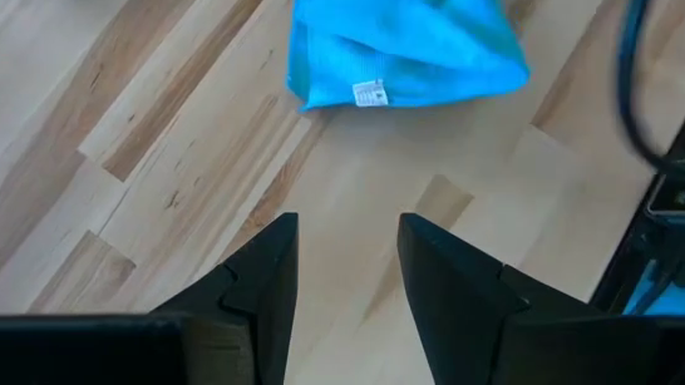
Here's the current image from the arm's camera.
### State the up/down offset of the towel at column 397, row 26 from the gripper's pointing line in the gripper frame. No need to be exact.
Shift 49 mm up to line up.

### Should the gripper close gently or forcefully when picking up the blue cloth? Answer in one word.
Gently

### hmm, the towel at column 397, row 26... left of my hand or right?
I'd say right.

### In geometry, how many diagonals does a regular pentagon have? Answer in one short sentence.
A regular pentagon has five diagonals.

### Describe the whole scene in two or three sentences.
A bright blue cloth with a small white label lies on a light wooden surface with a pattern of wood strips. Two black gripper fingers reach in from the bottom of the view. On the right there is a dark cable and part of some black equipment.

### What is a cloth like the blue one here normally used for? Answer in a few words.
Wiping and drying things

